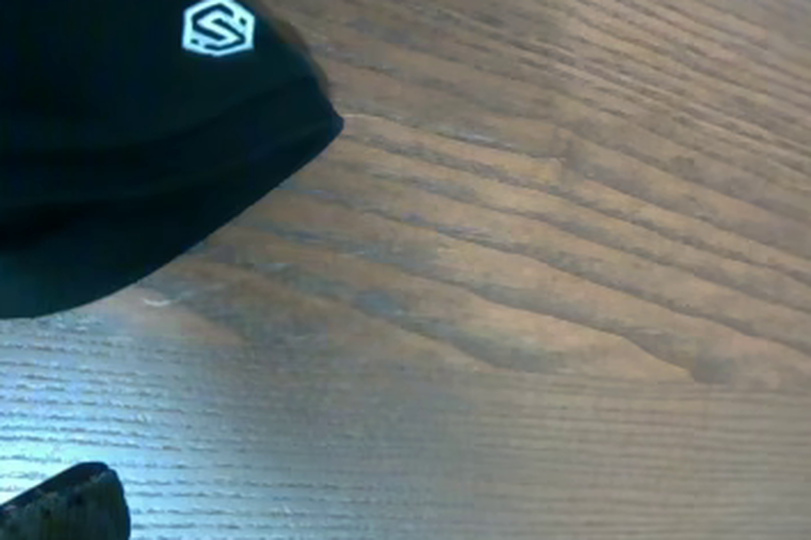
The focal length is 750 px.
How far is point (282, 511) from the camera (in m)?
0.215
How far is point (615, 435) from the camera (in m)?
0.263
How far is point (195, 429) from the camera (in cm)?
20.4
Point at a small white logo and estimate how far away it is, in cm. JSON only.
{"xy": [216, 19], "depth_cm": 19.0}
